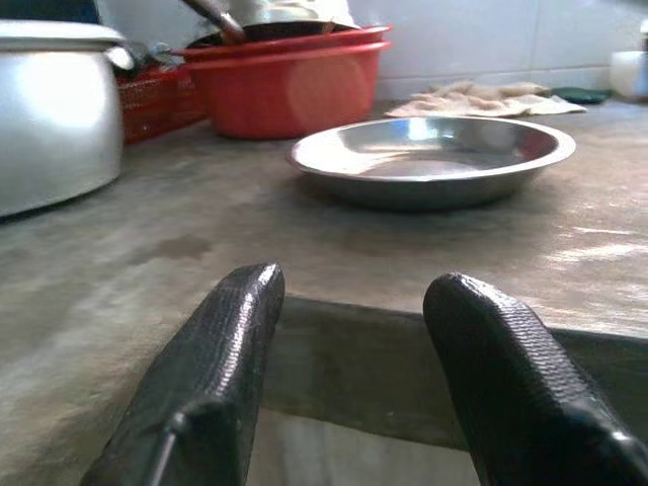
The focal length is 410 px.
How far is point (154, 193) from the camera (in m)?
0.339
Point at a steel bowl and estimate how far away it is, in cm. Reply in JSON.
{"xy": [401, 164], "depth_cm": 33.8}
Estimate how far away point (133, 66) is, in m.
0.463
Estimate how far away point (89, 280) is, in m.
0.211
